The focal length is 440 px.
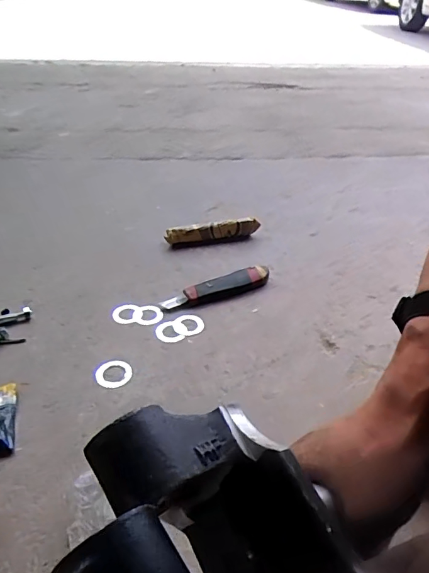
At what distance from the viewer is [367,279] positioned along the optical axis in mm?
686

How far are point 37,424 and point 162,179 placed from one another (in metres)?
0.62

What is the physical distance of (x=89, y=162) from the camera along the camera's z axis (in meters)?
1.04

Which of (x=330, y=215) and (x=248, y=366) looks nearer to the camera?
(x=248, y=366)

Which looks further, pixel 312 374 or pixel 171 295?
pixel 171 295

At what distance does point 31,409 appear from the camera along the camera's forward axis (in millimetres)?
470

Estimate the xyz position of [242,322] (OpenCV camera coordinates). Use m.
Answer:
(0.038, 0.048, 0.595)

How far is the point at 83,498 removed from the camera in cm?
38.5

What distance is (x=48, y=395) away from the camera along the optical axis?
0.49 meters

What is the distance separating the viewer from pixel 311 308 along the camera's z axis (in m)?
0.62

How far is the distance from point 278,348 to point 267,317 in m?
0.06

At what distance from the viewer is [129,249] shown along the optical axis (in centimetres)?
73.1

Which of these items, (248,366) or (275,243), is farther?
(275,243)

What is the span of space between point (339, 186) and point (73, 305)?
0.62 metres

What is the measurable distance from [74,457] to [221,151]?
88.2 centimetres

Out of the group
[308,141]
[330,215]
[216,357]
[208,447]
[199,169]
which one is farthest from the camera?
[308,141]

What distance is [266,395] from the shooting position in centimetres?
49.2

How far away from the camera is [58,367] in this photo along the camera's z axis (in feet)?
1.70

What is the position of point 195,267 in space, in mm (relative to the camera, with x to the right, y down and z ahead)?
(-30, -29, 690)

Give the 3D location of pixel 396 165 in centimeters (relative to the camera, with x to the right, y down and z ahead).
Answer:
(44.6, -29.5, 108.4)

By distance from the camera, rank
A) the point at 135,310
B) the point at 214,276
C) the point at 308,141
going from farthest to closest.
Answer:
the point at 308,141, the point at 214,276, the point at 135,310

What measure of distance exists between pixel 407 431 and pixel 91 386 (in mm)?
345

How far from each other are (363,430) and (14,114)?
136.5 centimetres
